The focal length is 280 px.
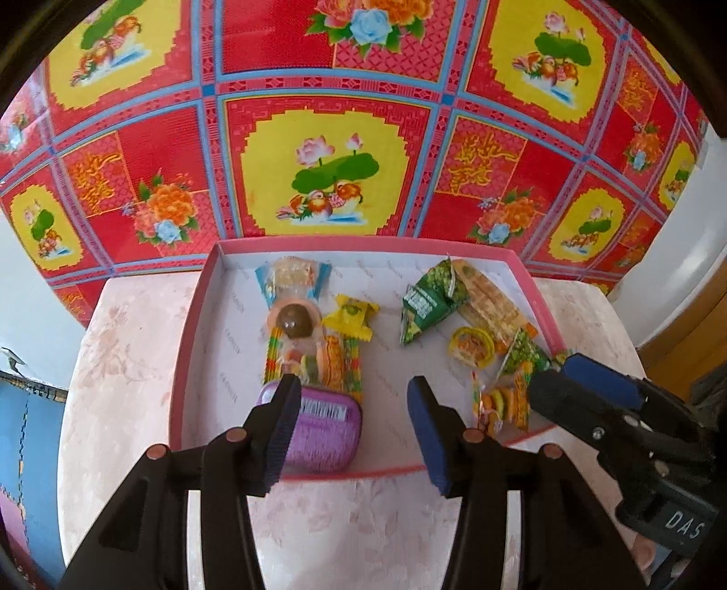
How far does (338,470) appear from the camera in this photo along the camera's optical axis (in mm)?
135

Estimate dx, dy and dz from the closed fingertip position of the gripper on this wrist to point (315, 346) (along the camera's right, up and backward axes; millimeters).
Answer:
(-22, 12, -38)

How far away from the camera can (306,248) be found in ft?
0.738

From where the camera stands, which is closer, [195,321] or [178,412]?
[178,412]

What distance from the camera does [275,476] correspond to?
7.3 centimetres

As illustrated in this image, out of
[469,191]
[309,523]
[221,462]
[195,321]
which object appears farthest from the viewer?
[469,191]

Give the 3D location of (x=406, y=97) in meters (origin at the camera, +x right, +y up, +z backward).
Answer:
(0.034, 0.131, -0.133)

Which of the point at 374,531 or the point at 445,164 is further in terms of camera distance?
the point at 445,164

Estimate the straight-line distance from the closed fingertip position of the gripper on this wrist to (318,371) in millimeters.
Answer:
36

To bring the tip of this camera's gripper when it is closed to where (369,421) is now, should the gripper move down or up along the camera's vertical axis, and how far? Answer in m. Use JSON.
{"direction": "down", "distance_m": 0.037}

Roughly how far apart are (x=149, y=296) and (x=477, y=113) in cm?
30.0

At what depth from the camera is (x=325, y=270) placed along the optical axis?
0.232 meters

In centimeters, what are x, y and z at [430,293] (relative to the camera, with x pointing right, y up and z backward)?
(5.6, 1.1, -19.0)

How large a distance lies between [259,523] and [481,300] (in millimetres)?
227

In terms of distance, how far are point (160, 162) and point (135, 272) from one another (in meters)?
0.129

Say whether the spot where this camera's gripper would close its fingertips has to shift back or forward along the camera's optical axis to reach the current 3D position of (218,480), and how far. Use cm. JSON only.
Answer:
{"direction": "back", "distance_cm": 7.5}

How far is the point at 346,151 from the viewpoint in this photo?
6.44 inches

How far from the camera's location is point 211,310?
0.639 feet

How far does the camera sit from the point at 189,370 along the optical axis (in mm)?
153

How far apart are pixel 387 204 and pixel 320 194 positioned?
5.2cm

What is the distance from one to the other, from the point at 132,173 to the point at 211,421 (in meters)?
0.186

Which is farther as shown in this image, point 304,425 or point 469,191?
point 469,191

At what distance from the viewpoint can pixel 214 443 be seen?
70mm

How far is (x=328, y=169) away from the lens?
17.4 centimetres

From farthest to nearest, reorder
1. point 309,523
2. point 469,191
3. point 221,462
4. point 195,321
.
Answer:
point 469,191 > point 195,321 > point 309,523 > point 221,462

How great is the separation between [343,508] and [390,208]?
21.2 cm

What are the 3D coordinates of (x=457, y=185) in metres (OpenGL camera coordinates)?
(0.083, 0.097, -0.191)
